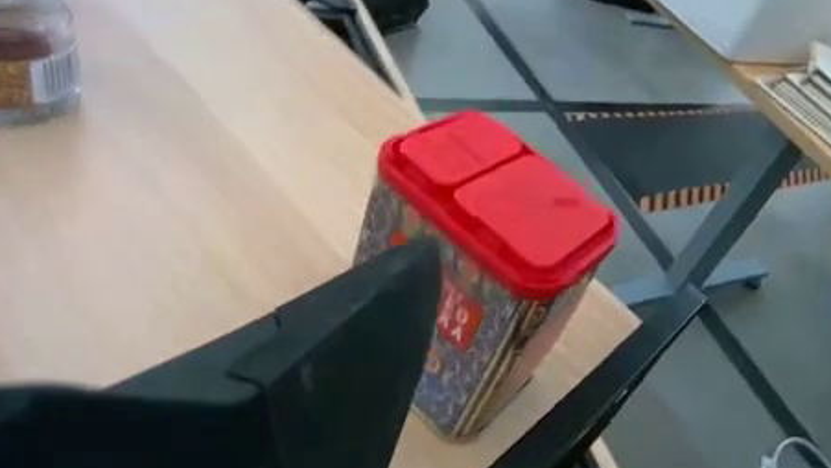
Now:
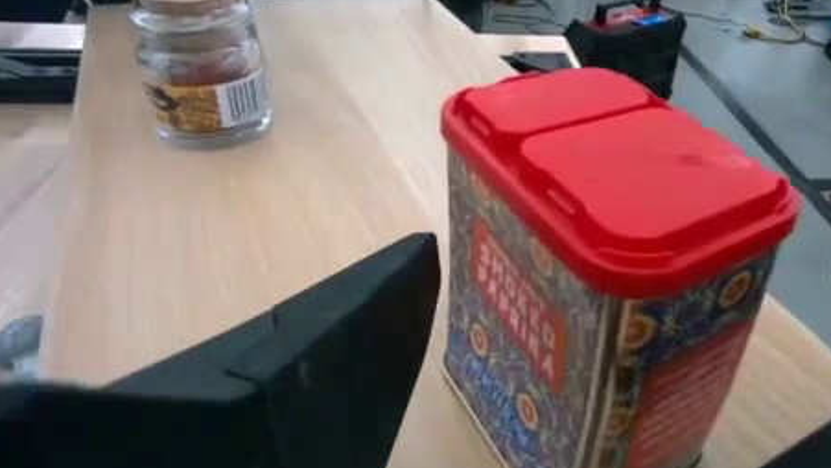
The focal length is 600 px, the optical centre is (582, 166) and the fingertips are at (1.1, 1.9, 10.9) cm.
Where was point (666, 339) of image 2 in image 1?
[547, 317]
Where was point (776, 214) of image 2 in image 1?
[610, 238]
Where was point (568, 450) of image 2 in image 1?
[470, 384]
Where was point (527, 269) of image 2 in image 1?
[451, 275]
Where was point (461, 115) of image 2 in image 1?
[398, 164]
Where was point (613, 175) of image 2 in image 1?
[519, 220]
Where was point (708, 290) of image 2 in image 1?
[571, 286]
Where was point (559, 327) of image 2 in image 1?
[474, 311]
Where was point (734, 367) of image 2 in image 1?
[566, 321]
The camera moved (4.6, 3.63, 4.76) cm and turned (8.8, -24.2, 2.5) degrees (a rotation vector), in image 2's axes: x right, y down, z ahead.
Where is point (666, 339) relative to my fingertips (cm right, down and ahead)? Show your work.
Match in image 1: (547, 317)
Lens distortion: small
With the camera's turn undone = (547, 317) rotated by (-8.8, 24.2, -2.5) degrees = (827, 432)
Parallax in x = 827 - 666 = 161 px
Pixels from centre = 827 - 582 = 245 px
Depth = (focal length * move right - pixels from centre * move ahead) / parallax = (600 * 4.6 - 245 * 4.76) / 161 = (2760 - 1166.2) / 161 = 1593.8 / 161 = 9.9 cm
Right of the camera = (x - centre x) * depth / focal length = (666 - 582) * 9.9 / 600 = 1.4 cm
Down from the camera = (y - centre y) * depth / focal length = (339 - 166) * 9.9 / 600 = 2.9 cm
From the fingertips = (right, down, depth) - fingertips = (1.4, 2.9, 9.9) - (1.1, 1.9, 10.9) = (0.3, 1.0, -1.0) cm
If I closed now, would that point be between the fingertips? yes
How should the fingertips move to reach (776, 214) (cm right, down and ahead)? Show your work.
Match in image 1: (610, 238)
Lens distortion: small
With the camera's turn undone = (610, 238) rotated by (-8.8, 24.2, -2.5) degrees = (899, 343)
Parallax in y = 343 - 214 = 129 px
Pixels from centre = 343 - 166 = 177 px
Depth = (focal length * move down - pixels from centre * move ahead) / parallax = (600 * 3.63 - 177 * 4.76) / 129 = (2178 - 842.52) / 129 = 1335.48 / 129 = 10.4 cm
Right of the camera = (x - centre x) * depth / focal length = (776 - 582) * 10.4 / 600 = 3.4 cm
Down from the camera = (y - centre y) * depth / focal length = (214 - 166) * 10.4 / 600 = 0.8 cm
From the fingertips = (right, down, depth) - fingertips = (3.4, 0.8, 10.4) - (1.1, 1.9, 10.9) = (2.3, -1.1, -0.5) cm
If I closed now, would that point be between the fingertips? maybe
